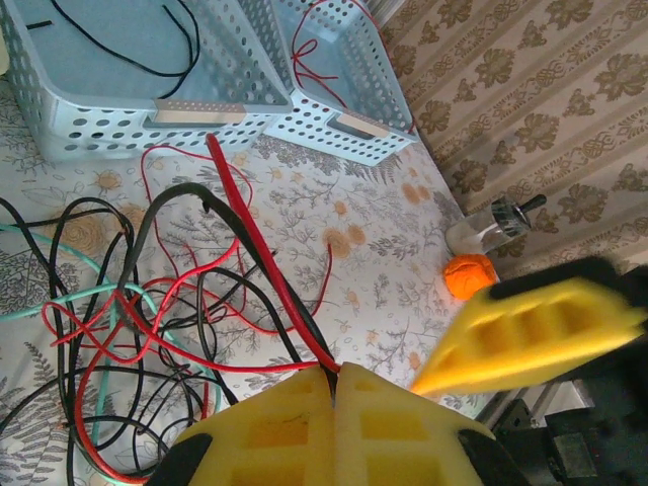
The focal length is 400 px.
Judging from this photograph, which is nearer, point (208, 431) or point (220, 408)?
point (208, 431)

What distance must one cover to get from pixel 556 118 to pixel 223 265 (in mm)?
597

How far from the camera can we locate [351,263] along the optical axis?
46.0cm

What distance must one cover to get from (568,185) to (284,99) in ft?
1.69

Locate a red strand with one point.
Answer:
(268, 258)

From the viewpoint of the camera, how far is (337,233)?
46.8 centimetres

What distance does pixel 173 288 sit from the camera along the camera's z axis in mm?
286

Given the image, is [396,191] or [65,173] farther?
[396,191]

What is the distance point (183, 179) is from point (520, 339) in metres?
0.33

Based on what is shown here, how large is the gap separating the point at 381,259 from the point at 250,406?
434 millimetres

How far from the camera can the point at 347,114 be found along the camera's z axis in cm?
44.1

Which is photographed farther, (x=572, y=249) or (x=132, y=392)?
(x=572, y=249)

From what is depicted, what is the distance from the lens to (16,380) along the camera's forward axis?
229 mm

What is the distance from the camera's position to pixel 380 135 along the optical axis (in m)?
0.49

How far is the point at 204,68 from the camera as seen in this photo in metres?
0.44

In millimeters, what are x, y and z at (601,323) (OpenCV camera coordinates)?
(79, 23, 112)

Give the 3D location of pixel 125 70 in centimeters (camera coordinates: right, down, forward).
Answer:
(-19.4, -16.7, 37.5)

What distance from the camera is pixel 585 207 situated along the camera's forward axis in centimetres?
63.4
